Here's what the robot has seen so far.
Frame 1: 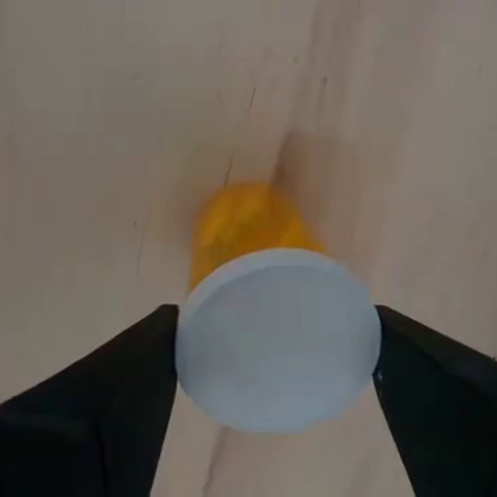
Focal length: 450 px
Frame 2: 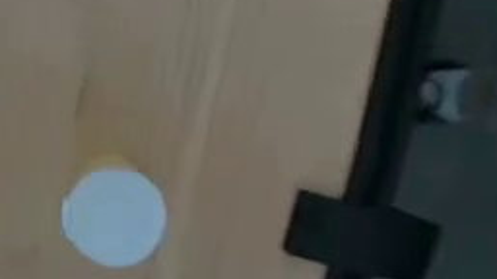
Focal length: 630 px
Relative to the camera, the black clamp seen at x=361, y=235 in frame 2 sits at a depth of 238 mm.
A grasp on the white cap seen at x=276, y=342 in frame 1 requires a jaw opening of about 42 mm.
